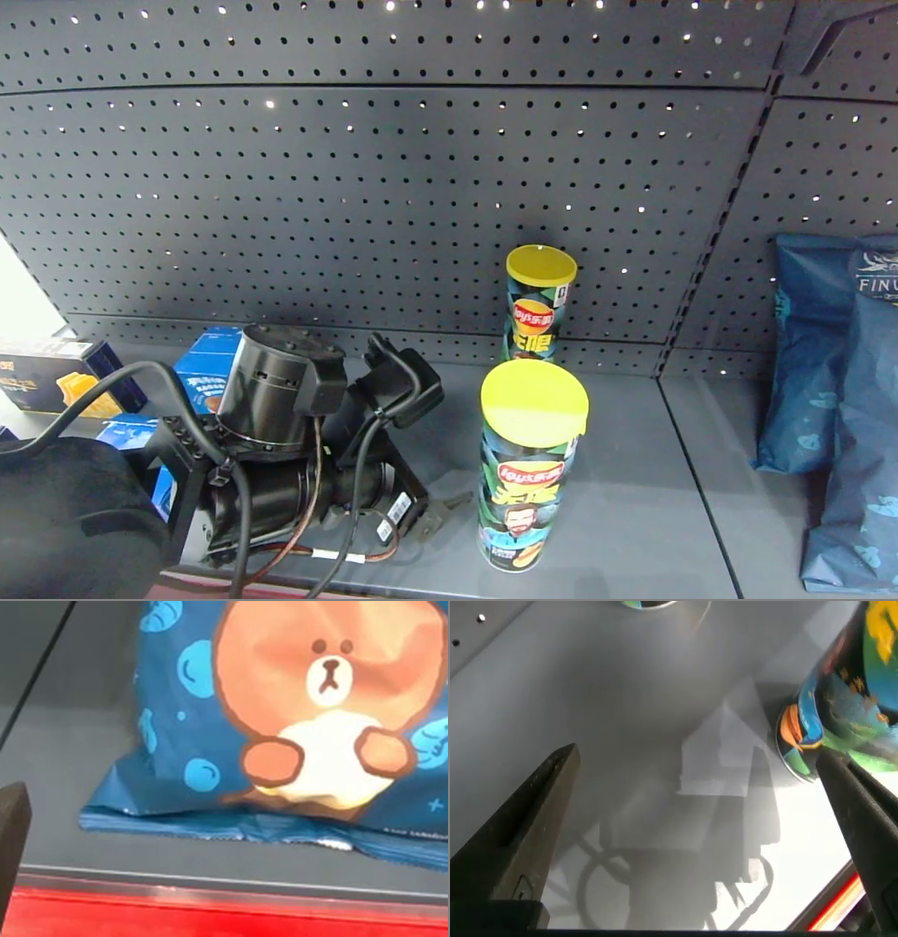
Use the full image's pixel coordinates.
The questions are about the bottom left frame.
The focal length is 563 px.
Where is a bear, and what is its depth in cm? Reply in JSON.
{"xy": [346, 668], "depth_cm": 17.4}
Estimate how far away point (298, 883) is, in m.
0.213
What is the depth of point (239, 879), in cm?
21.6
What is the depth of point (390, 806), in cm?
19.6
